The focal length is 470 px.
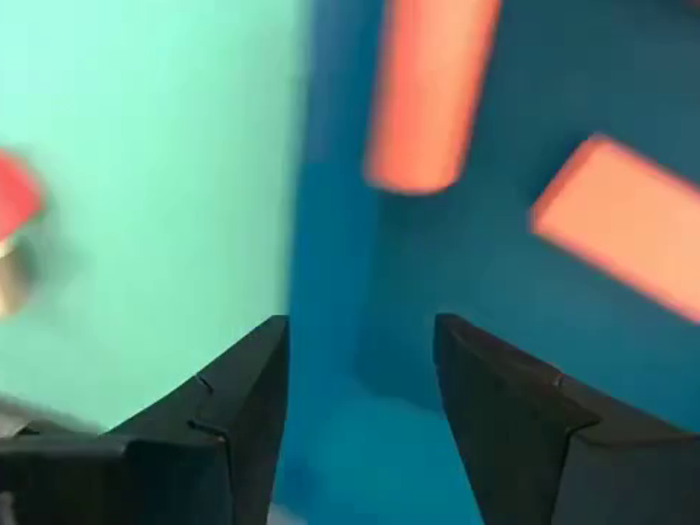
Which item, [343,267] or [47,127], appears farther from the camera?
[47,127]

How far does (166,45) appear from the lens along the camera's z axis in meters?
0.17

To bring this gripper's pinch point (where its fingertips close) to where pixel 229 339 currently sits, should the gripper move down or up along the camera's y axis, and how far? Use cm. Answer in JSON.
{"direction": "down", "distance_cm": 2.1}

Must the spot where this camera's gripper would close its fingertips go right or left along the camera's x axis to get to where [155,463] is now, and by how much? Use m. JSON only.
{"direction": "left", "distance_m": 0.021}

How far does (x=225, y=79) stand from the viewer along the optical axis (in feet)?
0.57

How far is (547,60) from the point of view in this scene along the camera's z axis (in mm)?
145

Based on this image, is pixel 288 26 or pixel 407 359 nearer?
pixel 288 26

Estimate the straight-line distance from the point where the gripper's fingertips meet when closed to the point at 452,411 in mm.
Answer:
24

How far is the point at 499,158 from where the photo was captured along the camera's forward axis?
0.16 meters

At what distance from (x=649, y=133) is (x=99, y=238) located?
23.2cm

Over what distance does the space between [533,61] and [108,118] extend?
166mm

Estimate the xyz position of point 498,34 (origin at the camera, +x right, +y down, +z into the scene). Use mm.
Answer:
(45, -70, 145)

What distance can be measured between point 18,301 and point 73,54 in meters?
0.14

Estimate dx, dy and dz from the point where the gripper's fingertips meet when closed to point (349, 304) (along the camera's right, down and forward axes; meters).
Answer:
(-0.006, -0.001, 0.085)

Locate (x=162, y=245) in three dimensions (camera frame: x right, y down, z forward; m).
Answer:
(-0.089, -0.008, 0.220)

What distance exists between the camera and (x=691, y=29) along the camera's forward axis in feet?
0.43

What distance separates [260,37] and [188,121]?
46 mm

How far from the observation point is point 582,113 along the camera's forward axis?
0.488ft

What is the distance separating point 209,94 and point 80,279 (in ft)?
0.44

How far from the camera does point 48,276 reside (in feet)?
0.83

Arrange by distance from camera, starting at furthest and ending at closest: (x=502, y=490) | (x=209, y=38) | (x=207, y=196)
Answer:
(x=207, y=196)
(x=209, y=38)
(x=502, y=490)

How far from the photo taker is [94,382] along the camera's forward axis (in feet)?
0.94

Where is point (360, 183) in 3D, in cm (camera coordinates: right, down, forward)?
(0.4, -2.8, 16.5)

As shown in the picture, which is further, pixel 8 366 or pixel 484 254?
pixel 8 366

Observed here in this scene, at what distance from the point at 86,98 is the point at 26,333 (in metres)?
0.17

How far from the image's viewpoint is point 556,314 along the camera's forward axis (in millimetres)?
186

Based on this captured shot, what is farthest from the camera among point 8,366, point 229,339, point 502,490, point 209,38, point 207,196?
point 8,366
